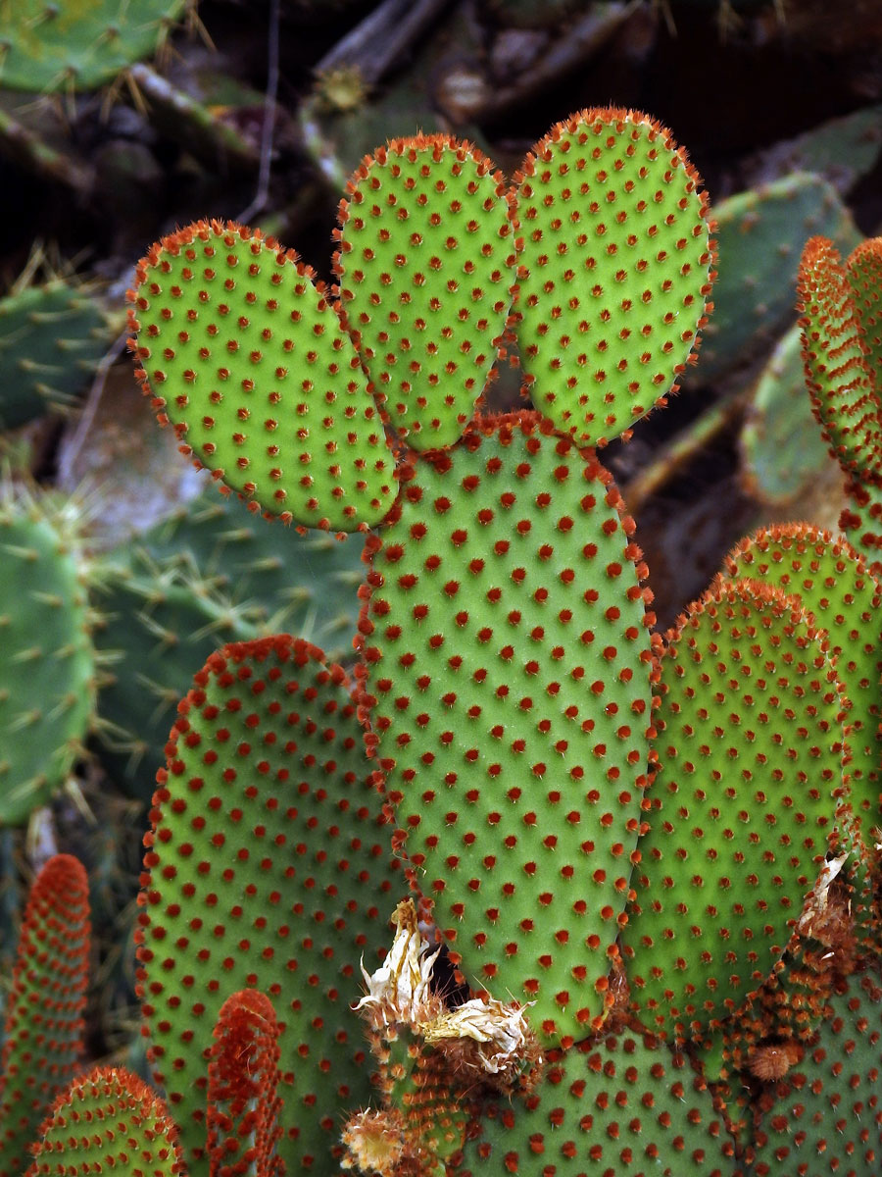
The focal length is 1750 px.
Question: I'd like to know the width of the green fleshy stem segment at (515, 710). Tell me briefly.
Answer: The estimated width of the green fleshy stem segment at (515, 710) is 0.061 m.

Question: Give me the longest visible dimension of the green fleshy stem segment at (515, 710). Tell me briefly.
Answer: Along its longest axis, the green fleshy stem segment at (515, 710) measures 0.135 m.

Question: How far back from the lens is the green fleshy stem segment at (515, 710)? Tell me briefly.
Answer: Along the camera's viewing axis, the green fleshy stem segment at (515, 710) is 0.389 m out.

